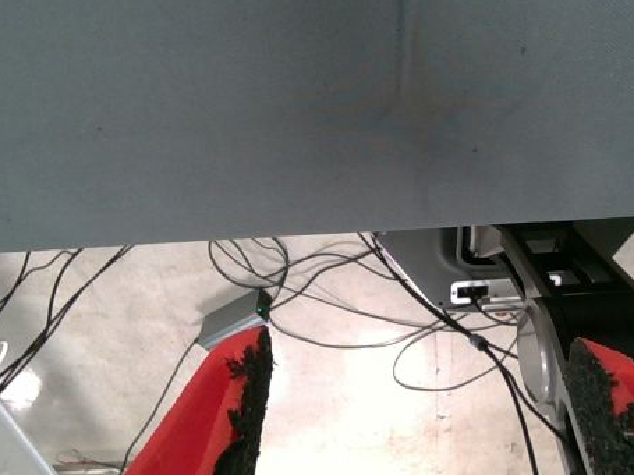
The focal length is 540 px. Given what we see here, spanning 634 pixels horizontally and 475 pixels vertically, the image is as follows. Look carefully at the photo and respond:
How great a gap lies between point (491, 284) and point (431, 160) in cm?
83.9

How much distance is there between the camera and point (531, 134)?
222 millimetres

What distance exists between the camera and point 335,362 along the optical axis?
1.681m

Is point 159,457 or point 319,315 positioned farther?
point 319,315

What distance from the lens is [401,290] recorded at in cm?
147.9

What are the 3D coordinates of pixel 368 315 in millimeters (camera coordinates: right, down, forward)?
(149, 222, 1545)

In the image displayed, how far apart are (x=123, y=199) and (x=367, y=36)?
0.429 ft

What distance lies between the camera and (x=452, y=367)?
5.503 feet

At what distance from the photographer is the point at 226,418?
0.076 metres

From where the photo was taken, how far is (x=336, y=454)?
6.559ft

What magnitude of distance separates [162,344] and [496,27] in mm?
1598

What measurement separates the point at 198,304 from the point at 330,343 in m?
0.399

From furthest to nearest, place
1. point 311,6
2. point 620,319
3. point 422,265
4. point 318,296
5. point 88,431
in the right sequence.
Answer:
point 88,431 → point 318,296 → point 422,265 → point 620,319 → point 311,6

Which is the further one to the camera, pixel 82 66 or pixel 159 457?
pixel 82 66

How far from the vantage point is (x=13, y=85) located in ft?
0.726

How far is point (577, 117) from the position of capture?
216 millimetres

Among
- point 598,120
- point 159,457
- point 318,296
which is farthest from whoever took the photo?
point 318,296

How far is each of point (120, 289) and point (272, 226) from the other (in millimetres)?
1369

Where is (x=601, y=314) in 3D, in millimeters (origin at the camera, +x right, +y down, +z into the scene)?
(286, 78, 522)

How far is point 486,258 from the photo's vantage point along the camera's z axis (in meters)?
0.963

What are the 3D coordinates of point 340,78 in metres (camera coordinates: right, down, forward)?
(0.009, -0.063, 0.212)
